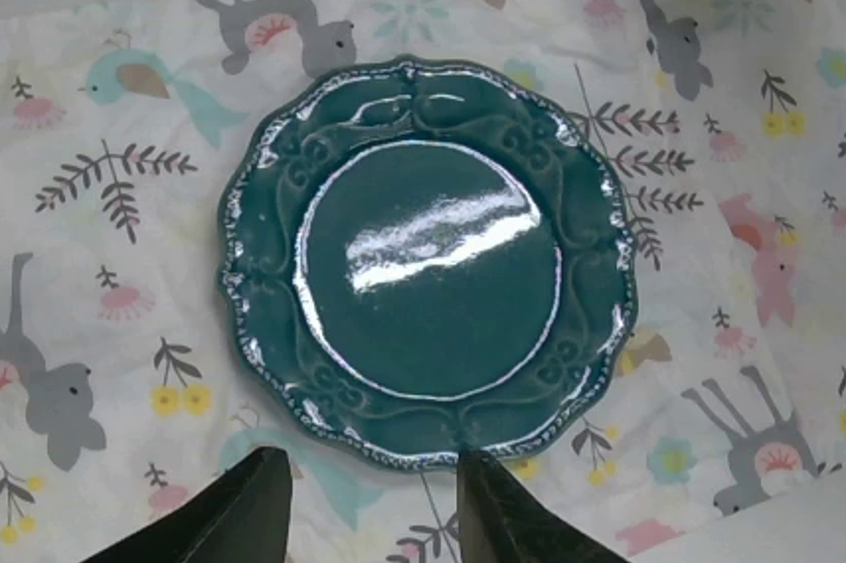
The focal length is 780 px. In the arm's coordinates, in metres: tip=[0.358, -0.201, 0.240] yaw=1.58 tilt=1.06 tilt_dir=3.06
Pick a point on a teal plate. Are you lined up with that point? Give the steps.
Teal plate: at (425, 279)
Where the gripper would land if lowered straight down: (314, 486)
Gap right in the image ≈ 0.053 m
Gap up in the image ≈ 0.102 m
Image right, in the arm's axes = (cos(yaw), sin(yaw)) = (cos(1.58), sin(1.58)) = (-0.009, 1.000)
Image up, in the arm's axes = (-sin(yaw), cos(yaw)) = (-1.000, -0.009)
Move = gap right · image right + gap up · image up = 0.053 · (-0.009, 1.000) + 0.102 · (-1.000, -0.009) = (-0.102, 0.052) m
New position = tip + move = (0.358, -0.201) + (-0.102, 0.052) = (0.256, -0.149) m
Distance to move = √((-0.102)² + 0.052²) = 0.114 m
Lined up (within 0.02 m)? 0.114 ≥ 0.02, so no
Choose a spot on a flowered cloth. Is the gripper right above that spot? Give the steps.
Flowered cloth: at (12, 178)
Where the gripper would land if lowered straight down: (314, 486)
Gap right in the image ≈ -0.144 m
Gap up in the image ≈ 0.143 m
Image right, in the arm's axes = (cos(yaw), sin(yaw)) = (cos(1.58), sin(1.58)) = (-0.009, 1.000)
Image up, in the arm's axes = (-sin(yaw), cos(yaw)) = (-1.000, -0.009)
Move = gap right · image right + gap up · image up = -0.144 · (-0.009, 1.000) + 0.143 · (-1.000, -0.009) = (-0.142, -0.145) m
New position = tip + move = (0.358, -0.201) + (-0.142, -0.145) = (0.216, -0.346) m
Distance to move = √((-0.142)² + (-0.145)²) = 0.203 m
Lined up (within 0.02 m)? 0.203 ≥ 0.02, so no
